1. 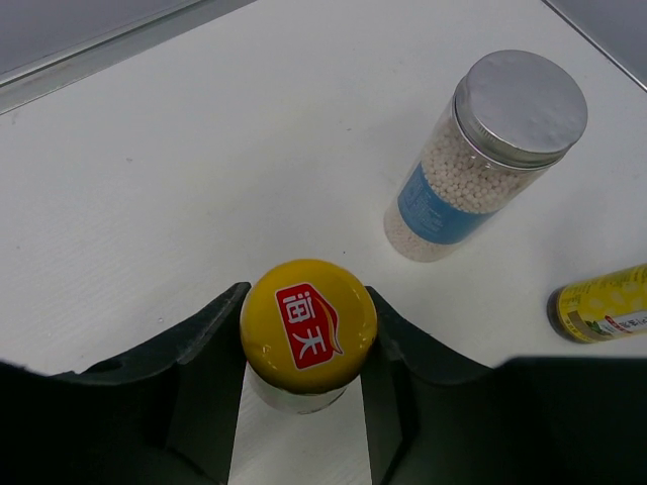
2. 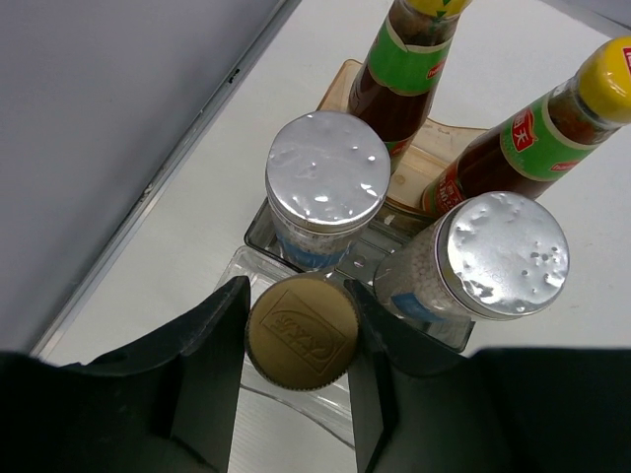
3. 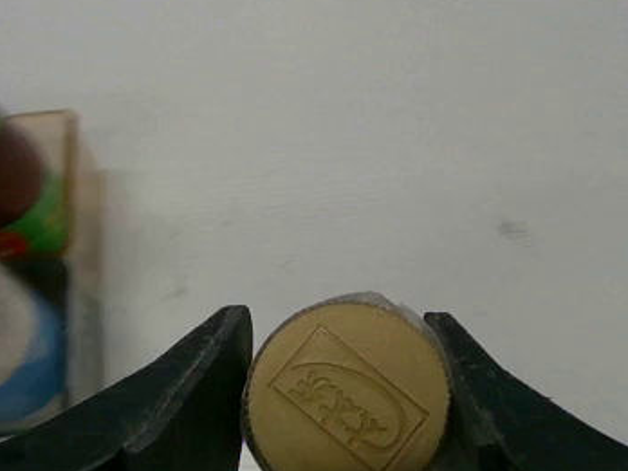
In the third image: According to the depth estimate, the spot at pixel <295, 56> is 0.462 m from the camera.
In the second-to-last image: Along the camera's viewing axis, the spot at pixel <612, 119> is 0.153 m out.
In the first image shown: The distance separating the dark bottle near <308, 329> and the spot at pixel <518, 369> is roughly 0.067 m.
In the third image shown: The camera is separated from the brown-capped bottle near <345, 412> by 0.099 m.
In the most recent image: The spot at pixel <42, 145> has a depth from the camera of 0.362 m.
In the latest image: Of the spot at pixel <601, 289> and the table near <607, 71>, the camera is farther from the table near <607, 71>.
